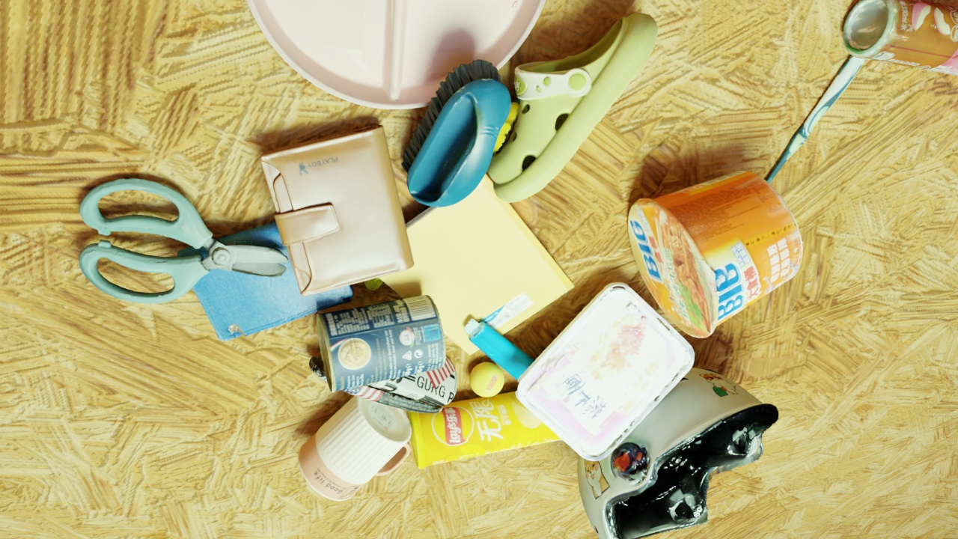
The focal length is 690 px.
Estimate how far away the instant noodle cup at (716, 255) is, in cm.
68.4
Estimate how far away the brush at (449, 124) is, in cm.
56.1
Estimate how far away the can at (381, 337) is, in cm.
65.8
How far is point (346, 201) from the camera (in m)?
0.579
